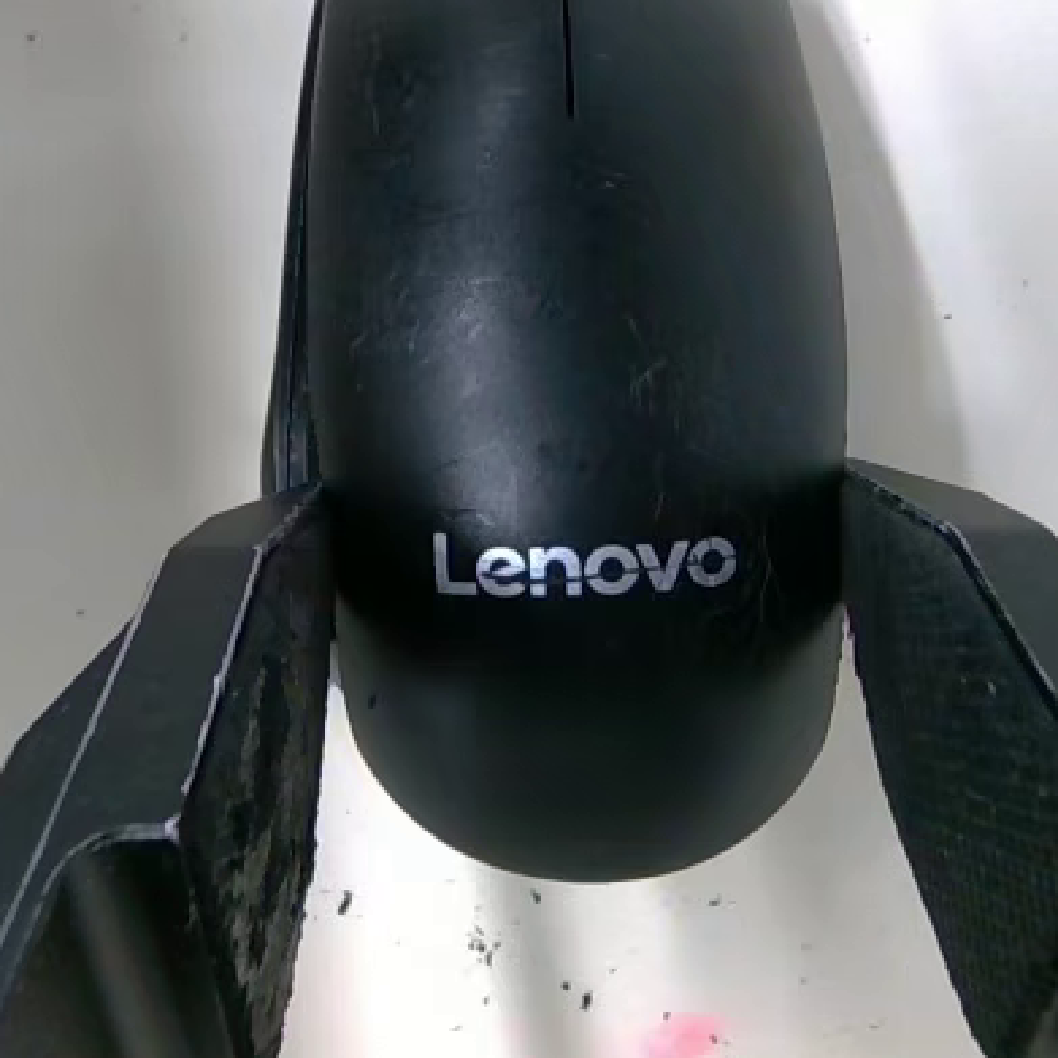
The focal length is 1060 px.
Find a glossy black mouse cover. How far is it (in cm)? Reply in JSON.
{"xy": [575, 293], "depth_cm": 9.0}
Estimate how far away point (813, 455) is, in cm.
9.4
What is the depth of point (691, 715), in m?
0.09
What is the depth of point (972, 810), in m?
0.07
